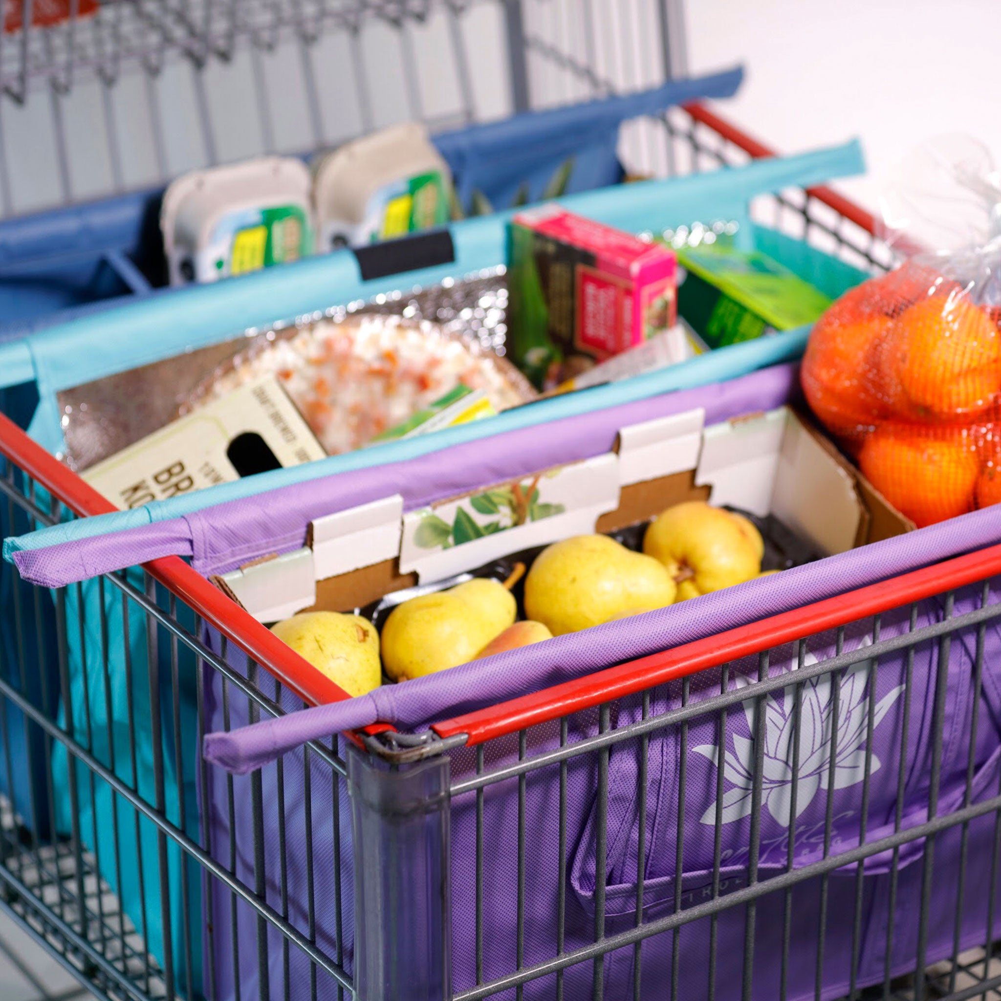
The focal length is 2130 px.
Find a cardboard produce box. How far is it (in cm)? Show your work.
Location: (578, 507)
Opposite edges: (218, 576), (844, 462)
Size in the image = √((844 − 218)² + (576 − 462)²) = 636 px
Physical size ≈ 37.8 cm
Distance = focal length × physical size / size in the image = 2130 × 37.8 / 636 = 126.6 cm
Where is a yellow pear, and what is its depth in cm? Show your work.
Location: (593, 584)
Opposite edges: (525, 590), (671, 577)
Size in the image = √((671 − 525)² + (590 − 577)²) = 147 px
Physical size ≈ 8.4 cm
Distance = focal length × physical size / size in the image = 2130 × 8.4 / 147 = 121.7 cm
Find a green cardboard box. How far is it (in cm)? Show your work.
Location: (742, 293)
Opposite edges: (678, 281), (824, 309)
Size in the image = √((824 − 678)² + (309 − 281)²) = 149 px
Physical size ≈ 10.1 cm
Distance = focal length × physical size / size in the image = 2130 × 10.1 / 149 = 144.4 cm
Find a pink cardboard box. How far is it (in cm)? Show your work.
Location: (581, 293)
Opposite edges: (510, 307), (674, 273)
Size in the image = √((674 − 510)² + (307 − 273)²) = 167 px
Physical size ≈ 11.0 cm
Distance = focal length × physical size / size in the image = 2130 × 11.0 / 167 = 140.3 cm
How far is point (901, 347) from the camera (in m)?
1.22
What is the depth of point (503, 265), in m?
1.44
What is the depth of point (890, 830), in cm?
115.8
